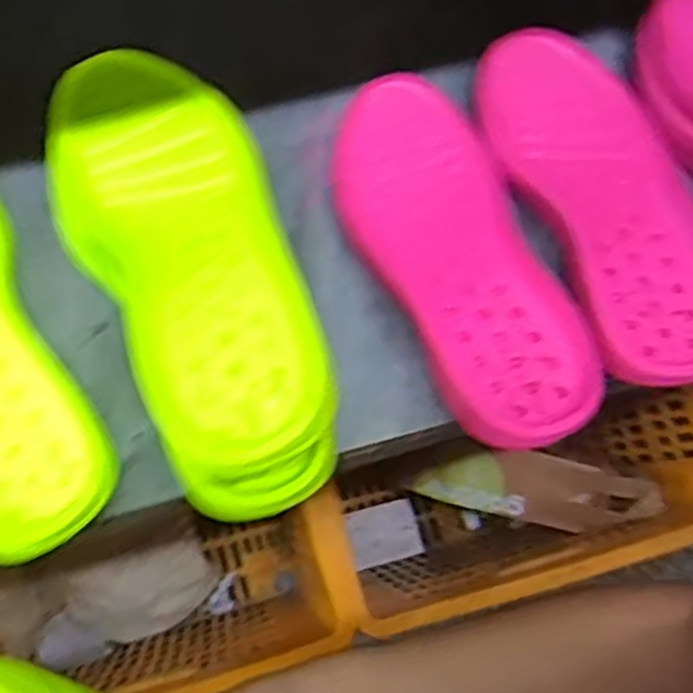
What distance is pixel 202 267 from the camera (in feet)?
1.457

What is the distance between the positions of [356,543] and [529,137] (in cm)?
84.3

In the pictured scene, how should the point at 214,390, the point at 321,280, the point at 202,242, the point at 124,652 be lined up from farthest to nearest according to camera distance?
the point at 124,652 > the point at 321,280 > the point at 202,242 > the point at 214,390

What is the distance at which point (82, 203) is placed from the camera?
0.481 metres

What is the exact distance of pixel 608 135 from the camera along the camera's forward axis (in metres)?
0.546

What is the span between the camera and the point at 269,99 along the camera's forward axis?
0.587 m

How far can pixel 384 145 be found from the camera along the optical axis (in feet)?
1.709

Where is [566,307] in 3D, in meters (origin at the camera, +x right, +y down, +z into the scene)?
(0.120, -0.021, 0.471)

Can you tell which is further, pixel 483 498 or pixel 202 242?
pixel 483 498

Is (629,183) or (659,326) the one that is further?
(629,183)

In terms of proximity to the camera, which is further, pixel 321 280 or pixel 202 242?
pixel 321 280

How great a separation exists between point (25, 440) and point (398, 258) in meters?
0.233

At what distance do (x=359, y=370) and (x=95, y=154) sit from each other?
19.9 cm

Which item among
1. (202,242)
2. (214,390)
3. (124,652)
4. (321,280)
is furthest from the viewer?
(124,652)

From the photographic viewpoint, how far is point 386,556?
49.45 inches

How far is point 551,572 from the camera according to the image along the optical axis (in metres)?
0.911

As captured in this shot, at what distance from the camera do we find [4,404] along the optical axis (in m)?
0.439

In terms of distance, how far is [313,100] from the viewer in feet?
1.865

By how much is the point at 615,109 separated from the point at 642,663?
34.1cm

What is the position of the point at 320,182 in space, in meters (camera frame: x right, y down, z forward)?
(-0.016, -0.100, 0.518)

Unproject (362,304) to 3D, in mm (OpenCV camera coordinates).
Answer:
(9, -25, 499)

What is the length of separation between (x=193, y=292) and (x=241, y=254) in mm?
32

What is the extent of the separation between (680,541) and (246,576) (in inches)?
23.63
